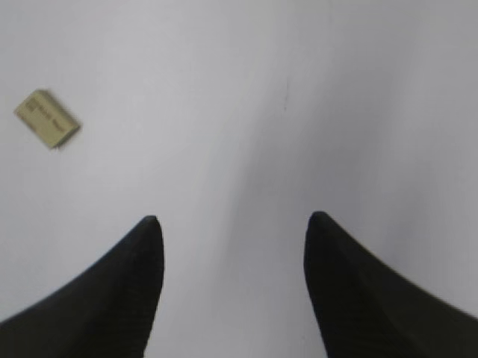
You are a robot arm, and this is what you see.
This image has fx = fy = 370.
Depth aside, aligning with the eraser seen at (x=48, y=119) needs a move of 114 mm left and 5 mm up.
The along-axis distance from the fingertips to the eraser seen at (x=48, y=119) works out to 122 mm.
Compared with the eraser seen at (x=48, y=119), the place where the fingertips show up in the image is lower.
